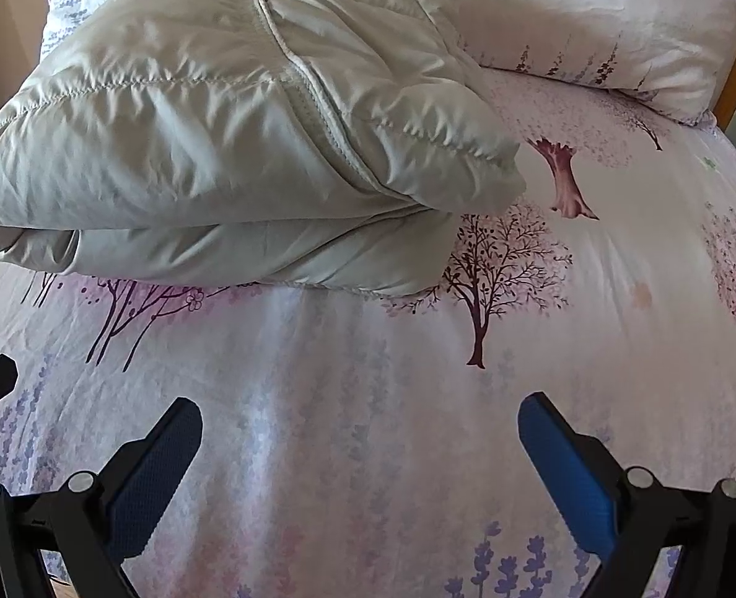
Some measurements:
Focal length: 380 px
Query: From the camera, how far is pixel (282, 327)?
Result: Roughly 18.3cm from the viewpoint.
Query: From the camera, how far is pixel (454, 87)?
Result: Roughly 12.0cm from the viewpoint.
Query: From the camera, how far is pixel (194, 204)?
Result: Roughly 11.4cm from the viewpoint.
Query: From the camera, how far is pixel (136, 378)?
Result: Roughly 16.4cm from the viewpoint.
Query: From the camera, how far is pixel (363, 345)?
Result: Roughly 17.9cm from the viewpoint.
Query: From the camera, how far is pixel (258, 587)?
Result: Roughly 11.5cm from the viewpoint.
